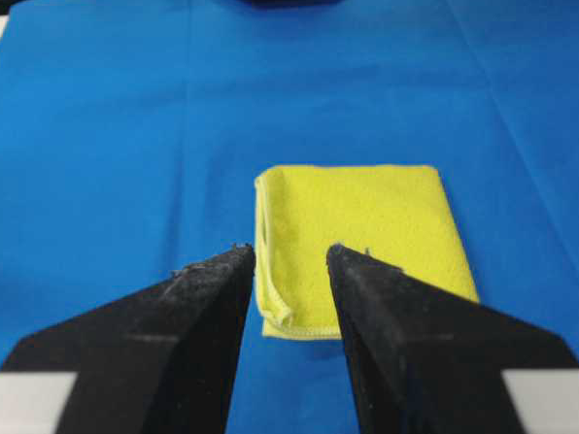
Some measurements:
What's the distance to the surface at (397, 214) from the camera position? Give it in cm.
about 45.7 cm
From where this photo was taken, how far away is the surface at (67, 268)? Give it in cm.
about 45.8 cm
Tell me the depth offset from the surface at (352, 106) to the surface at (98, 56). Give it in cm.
about 8.9 cm
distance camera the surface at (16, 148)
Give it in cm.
about 56.5 cm
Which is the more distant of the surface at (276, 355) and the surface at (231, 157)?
the surface at (231, 157)
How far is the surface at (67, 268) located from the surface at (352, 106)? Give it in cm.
about 28.7 cm
